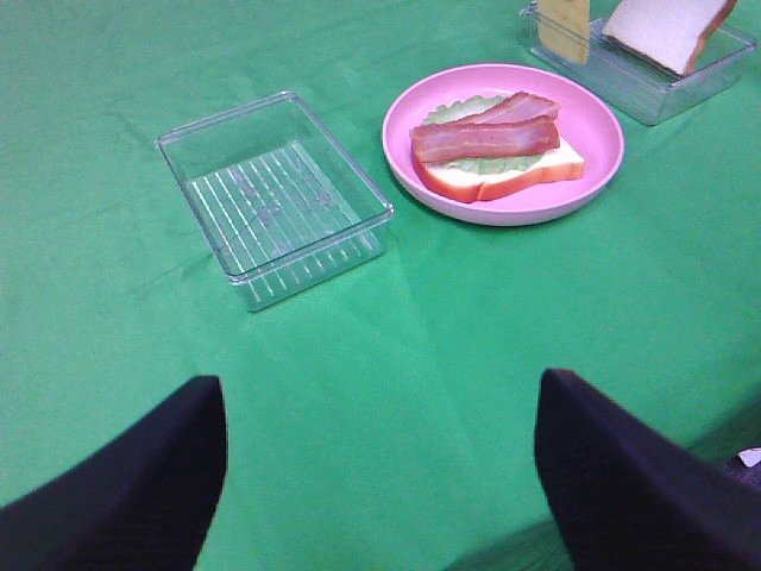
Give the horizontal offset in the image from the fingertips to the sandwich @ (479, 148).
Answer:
Roughly 9.3 cm right for the sandwich @ (479, 148).
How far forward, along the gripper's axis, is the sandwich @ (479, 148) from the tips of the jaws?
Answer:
About 40.6 cm along the axis.
